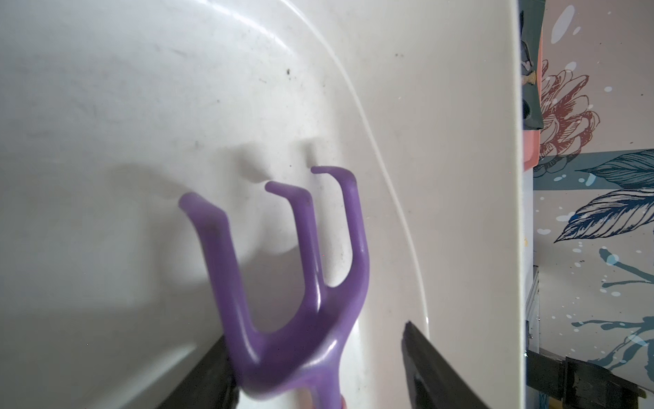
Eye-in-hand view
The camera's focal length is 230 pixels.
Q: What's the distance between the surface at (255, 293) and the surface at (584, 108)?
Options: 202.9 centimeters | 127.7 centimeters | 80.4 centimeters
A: 80.4 centimeters
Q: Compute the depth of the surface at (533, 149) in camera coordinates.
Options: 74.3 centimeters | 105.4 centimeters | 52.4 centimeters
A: 52.4 centimeters
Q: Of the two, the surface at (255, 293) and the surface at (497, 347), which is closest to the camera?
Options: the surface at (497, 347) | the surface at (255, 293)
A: the surface at (255, 293)
